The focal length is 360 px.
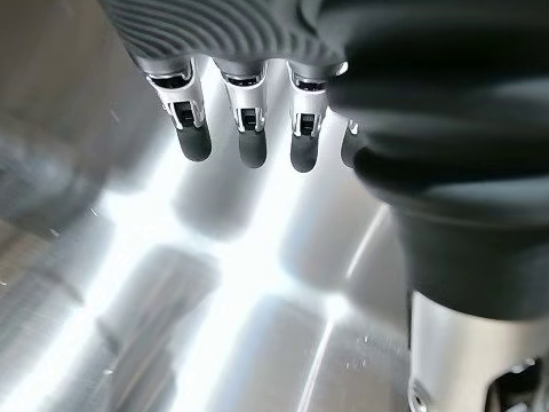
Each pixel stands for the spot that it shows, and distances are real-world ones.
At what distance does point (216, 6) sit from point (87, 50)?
0.697 feet

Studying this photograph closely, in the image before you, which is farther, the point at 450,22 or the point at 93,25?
the point at 93,25

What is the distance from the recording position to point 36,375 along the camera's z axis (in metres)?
0.201

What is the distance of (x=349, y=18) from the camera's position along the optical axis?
0.056 meters

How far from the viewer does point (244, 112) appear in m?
0.177

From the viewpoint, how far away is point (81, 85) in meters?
0.247

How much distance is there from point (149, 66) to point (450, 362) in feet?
0.381

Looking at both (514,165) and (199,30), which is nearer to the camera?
(514,165)

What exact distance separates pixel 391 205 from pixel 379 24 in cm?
3.2

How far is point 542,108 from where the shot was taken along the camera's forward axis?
0.049 metres

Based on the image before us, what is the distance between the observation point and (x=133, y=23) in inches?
3.21

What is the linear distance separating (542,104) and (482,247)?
0.024 meters

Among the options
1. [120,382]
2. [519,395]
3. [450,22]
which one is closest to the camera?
[450,22]

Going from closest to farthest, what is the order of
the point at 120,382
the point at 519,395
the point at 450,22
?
the point at 450,22, the point at 519,395, the point at 120,382

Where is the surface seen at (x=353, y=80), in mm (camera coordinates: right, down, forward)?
(13, -21, 62)

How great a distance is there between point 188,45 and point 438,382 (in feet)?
0.307

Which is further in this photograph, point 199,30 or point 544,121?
point 199,30

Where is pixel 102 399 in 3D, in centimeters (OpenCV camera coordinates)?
(-10.3, 11.6, 20.7)

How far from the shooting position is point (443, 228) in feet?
0.208

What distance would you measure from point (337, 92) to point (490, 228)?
1.36 inches

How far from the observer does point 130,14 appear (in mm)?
78

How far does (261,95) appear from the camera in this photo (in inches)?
6.66

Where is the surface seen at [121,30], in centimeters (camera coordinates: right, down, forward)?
(-3.6, -4.1, 8.6)
